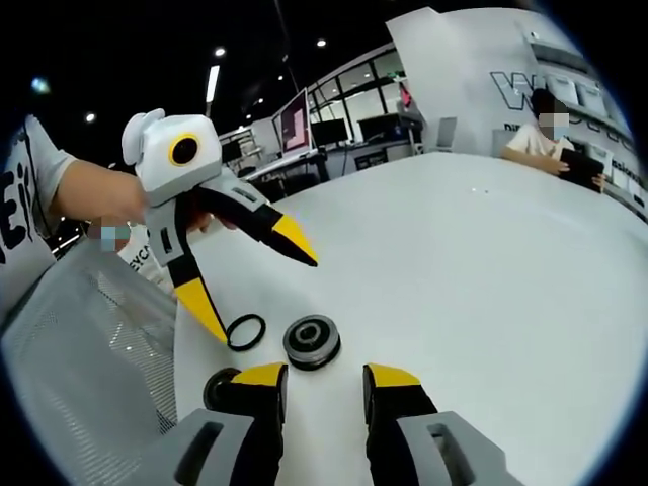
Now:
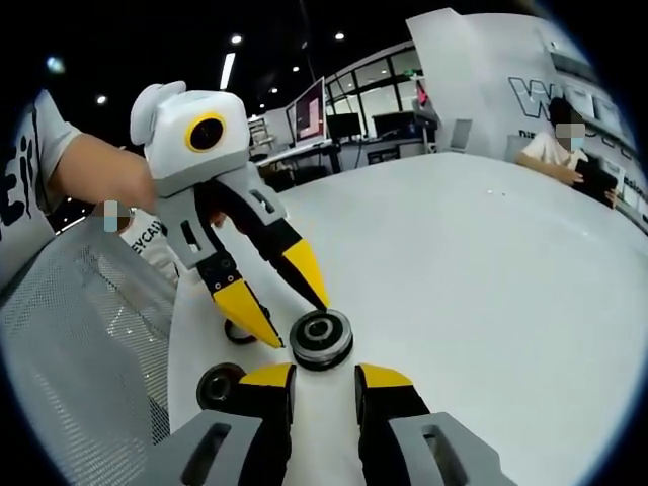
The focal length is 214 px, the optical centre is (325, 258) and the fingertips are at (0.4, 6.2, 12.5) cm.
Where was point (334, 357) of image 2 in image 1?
[324, 357]
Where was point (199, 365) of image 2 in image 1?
[203, 372]
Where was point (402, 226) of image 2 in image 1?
[387, 231]
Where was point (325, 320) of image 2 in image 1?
[314, 325]
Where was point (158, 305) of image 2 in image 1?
[160, 320]
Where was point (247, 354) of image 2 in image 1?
[246, 359]
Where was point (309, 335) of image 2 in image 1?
[300, 339]
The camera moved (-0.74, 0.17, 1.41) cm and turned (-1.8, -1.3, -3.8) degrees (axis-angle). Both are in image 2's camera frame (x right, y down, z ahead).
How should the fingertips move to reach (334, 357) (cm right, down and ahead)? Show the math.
Same point in image 1: (324, 357)
Lens distortion: too large to triangulate
Depth ≈ 12.2 cm
Right of the camera ≈ 0.6 cm
Down from the camera ≈ 6.1 cm
Offset = (right, down, depth) - fingertips = (0.6, 6.1, 12.2) - (0.4, 6.2, 12.5) = (0.2, -0.1, -0.3) cm
Between the fingers? yes
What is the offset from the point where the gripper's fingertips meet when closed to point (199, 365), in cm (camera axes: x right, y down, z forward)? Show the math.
Same point in image 1: (203, 372)
Lens distortion: too large to triangulate
Depth ≈ 14.1 cm
Right of the camera ≈ -10.6 cm
Down from the camera ≈ 8.9 cm
Offset = (right, down, depth) - fingertips = (-10.6, 8.9, 14.1) - (0.4, 6.2, 12.5) = (-11.0, 2.7, 1.6) cm
Between the fingers? no
